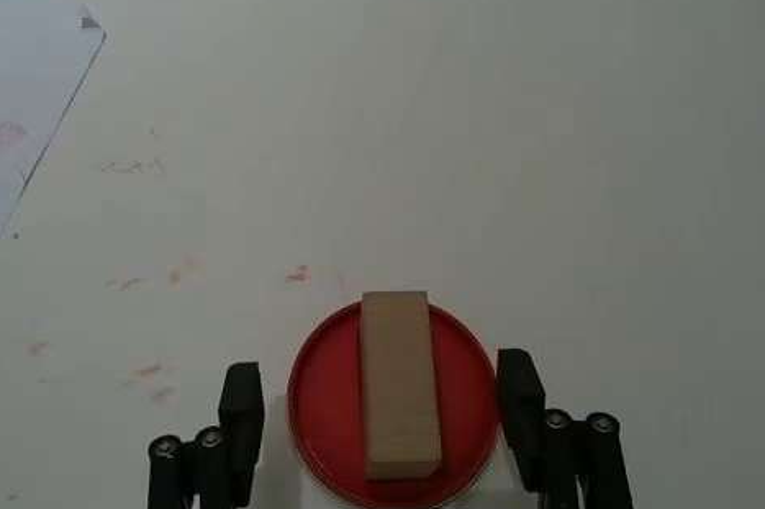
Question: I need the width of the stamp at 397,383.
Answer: 20 mm

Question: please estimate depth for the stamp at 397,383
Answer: 175 mm

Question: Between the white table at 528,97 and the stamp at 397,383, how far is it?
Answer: 150 mm

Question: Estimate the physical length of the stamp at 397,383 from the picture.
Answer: 51 mm

